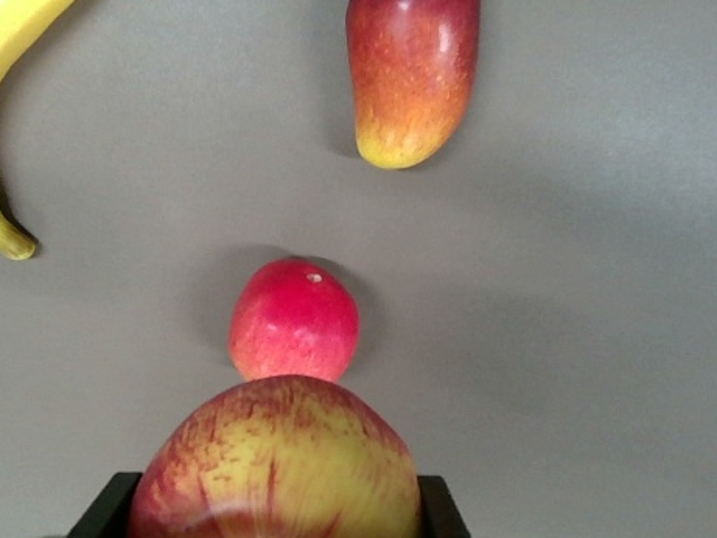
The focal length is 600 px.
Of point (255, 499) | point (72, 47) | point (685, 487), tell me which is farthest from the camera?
point (685, 487)

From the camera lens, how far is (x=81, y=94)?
0.346m

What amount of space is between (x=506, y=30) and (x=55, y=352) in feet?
1.142

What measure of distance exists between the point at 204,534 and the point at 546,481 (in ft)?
1.208

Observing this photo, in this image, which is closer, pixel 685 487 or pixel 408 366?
pixel 408 366

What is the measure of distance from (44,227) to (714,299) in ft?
1.408

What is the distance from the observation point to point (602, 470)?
43.5 centimetres

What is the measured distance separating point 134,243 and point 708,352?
38.0cm

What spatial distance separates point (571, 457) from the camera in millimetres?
431

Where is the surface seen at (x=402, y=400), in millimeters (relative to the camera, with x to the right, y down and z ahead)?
(29, 90, 413)

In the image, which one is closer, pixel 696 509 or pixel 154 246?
pixel 154 246

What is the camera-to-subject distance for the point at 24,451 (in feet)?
1.365

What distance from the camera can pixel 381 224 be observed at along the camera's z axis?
0.376 m

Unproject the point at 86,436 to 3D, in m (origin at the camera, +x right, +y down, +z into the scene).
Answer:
(-0.195, 0.120, 0.414)

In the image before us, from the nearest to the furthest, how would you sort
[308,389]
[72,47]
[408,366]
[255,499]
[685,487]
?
[255,499] < [308,389] < [72,47] < [408,366] < [685,487]

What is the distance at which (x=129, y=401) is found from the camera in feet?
1.335

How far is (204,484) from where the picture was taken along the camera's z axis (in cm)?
12.6

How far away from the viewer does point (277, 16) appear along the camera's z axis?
338mm

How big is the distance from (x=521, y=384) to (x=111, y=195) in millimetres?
294

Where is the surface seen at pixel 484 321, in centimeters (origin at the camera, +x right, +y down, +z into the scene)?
(8.1, 3.4, 39.8)

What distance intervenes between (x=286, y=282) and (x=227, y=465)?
207 mm

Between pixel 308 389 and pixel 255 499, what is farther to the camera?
pixel 308 389

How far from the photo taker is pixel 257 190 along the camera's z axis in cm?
36.7
